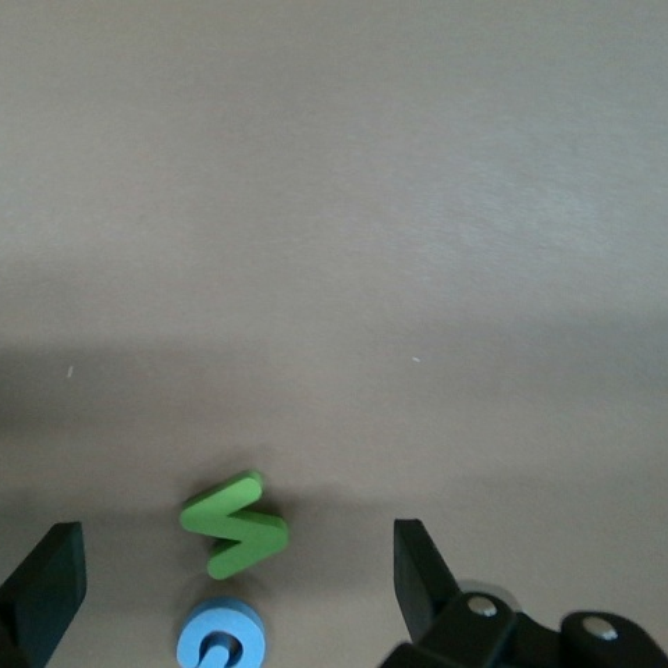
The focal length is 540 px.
Point to a round blue letter, then give the depth in cm. If something is missing from the image, reply not visible. (219,638), 20.1 cm
